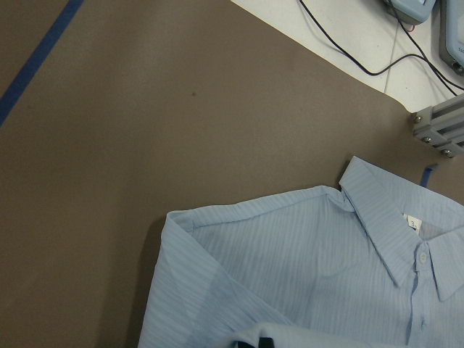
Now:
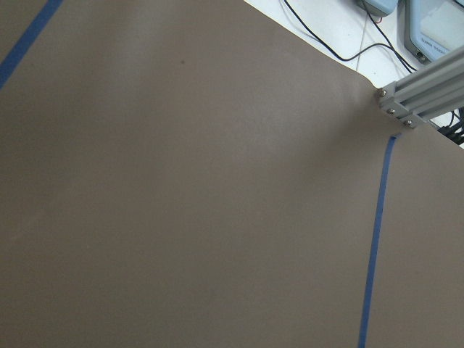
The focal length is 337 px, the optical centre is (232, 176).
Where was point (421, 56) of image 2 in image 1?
[458, 67]
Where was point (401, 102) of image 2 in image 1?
[438, 130]
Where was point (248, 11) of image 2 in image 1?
[267, 33]
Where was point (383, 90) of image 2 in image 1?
[417, 115]
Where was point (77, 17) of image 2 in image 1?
[78, 50]
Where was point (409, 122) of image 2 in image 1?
[447, 152]
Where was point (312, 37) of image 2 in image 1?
[338, 50]
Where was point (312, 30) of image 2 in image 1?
[337, 43]
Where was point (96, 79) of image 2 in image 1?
[97, 119]
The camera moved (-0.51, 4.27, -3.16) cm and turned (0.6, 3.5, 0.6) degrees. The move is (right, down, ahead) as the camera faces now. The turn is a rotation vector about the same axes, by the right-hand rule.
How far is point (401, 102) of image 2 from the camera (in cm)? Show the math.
Same point in image 1: (438, 130)
Lens distortion: small
Without the rotation = (438, 130) rotated by (-0.6, -3.5, -0.6) degrees = (410, 133)
Parallax in y = 133 - 102 = 31 px
Pixels from centre = 133 - 176 = -43 px
Depth = (focal length * move down - pixels from centre * move ahead) / parallax = (337 * 4.27 - (-43) * (-3.16)) / 31 = (1438.99 - 135.88) / 31 = 1303.11 / 31 = 42.0 cm
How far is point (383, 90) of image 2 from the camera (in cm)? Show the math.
Same point in image 1: (417, 115)
Lens distortion: small
Without the rotation = (417, 115) rotated by (-0.6, -3.5, -0.6) degrees = (390, 119)
Parallax in y = 119 - 90 = 29 px
Pixels from centre = 119 - 176 = -57 px
Depth = (focal length * move down - pixels from centre * move ahead) / parallax = (337 * 4.27 - (-57) * (-3.16)) / 29 = (1438.99 - 180.12) / 29 = 1258.87 / 29 = 43.4 cm
